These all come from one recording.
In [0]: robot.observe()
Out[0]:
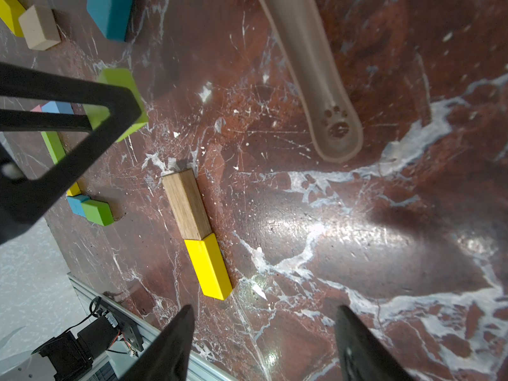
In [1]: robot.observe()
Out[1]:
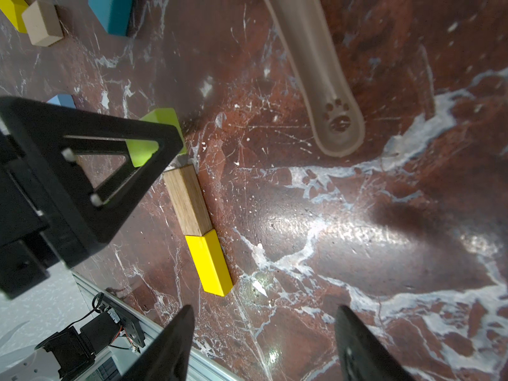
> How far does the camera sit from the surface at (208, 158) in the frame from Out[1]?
180 mm
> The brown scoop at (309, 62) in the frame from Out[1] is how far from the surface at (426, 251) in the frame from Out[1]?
107 mm
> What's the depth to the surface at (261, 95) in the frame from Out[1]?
135 mm
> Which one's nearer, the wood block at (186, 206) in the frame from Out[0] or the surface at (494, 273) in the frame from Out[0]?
The surface at (494, 273) in the frame from Out[0]
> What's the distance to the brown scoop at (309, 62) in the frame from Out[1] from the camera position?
96 mm
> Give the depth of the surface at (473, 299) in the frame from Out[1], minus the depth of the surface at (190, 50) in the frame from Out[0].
-53 mm
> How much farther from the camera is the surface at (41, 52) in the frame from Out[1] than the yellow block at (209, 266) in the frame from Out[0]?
98 mm
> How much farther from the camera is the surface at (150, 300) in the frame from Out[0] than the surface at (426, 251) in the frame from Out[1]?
253 mm
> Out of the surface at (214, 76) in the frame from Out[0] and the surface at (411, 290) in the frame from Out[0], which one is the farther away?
The surface at (214, 76) in the frame from Out[0]
